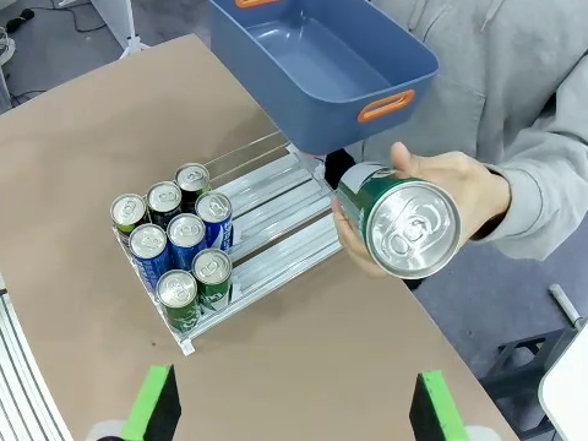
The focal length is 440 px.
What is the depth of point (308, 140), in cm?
47.7
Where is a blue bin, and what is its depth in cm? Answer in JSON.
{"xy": [333, 70], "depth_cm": 57.9}
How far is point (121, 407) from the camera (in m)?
0.60
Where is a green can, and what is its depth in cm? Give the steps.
Location: (175, 288)
Edges: (161, 303), (196, 299)
Apparent size = sqrt((196 - 161)^2 + (303 - 299)^2) = 35 px
Real size: about 4.5 cm
Depth = focal length * real size / apparent size = 440 * 4.5 / 35 = 56.6 cm
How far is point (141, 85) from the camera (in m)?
0.87
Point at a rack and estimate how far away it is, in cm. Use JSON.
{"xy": [273, 184], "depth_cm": 79.4}
